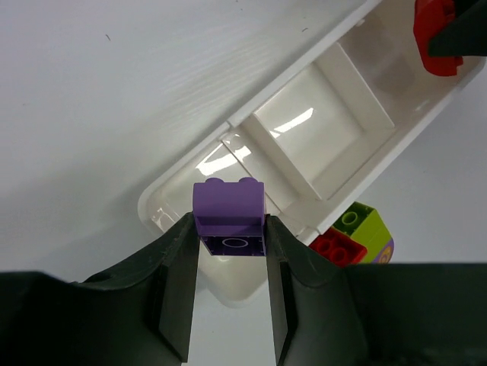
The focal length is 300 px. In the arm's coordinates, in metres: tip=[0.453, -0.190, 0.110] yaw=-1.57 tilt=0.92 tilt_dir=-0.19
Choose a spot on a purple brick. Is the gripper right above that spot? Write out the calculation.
Purple brick: at (229, 204)
Where the gripper would land: (232, 220)
Error right in the image ≈ -0.005 m
Error up in the image ≈ 0.008 m
Image right, in the arm's axes = (cos(yaw), sin(yaw)) = (cos(-1.57), sin(-1.57)) = (0.001, -1.000)
Image up, in the arm's axes = (-sin(yaw), cos(yaw)) = (1.000, 0.001)
Move = error right × image right + error up × image up = -0.005 × (0.001, -1.000) + 0.008 × (1.000, 0.001) = (0.008, 0.005) m
Goal = tip + move = (0.453, -0.190) + (0.008, 0.005) = (0.461, -0.185) m
Distance to move = √(0.008² + 0.005²) = 0.009 m
Lined up (within 0.02 m)? 0.009 < 0.02, so yes
